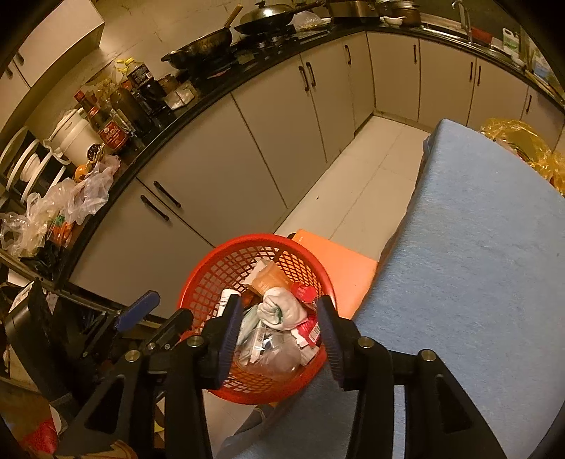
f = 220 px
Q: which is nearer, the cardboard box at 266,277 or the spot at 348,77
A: cardboard box at 266,277
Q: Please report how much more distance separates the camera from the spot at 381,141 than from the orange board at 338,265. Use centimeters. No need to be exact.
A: 83
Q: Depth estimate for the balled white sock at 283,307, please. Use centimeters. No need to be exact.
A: 26
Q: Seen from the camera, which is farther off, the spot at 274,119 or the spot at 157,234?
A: spot at 274,119
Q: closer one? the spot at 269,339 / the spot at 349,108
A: spot at 269,339
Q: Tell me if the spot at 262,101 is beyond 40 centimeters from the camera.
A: yes
